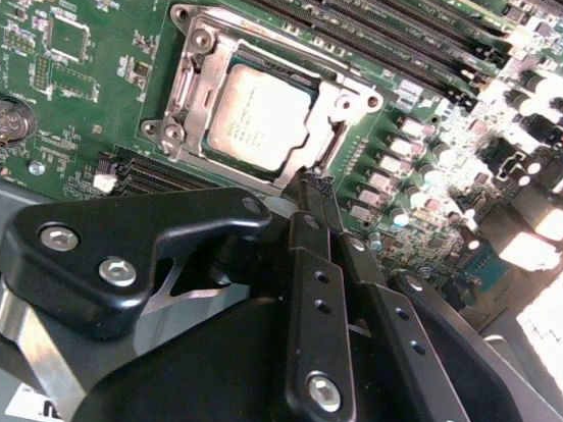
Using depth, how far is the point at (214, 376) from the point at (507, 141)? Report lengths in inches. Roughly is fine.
I get 8 in.

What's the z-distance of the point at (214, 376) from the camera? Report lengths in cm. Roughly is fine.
7 cm from the camera.

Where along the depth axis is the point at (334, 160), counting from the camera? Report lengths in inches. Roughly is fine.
Close to 8 in.

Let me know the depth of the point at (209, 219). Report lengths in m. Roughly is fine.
I'd say 0.10 m.

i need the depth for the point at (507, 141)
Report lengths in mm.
About 201 mm.

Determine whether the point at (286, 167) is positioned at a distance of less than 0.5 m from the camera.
Yes

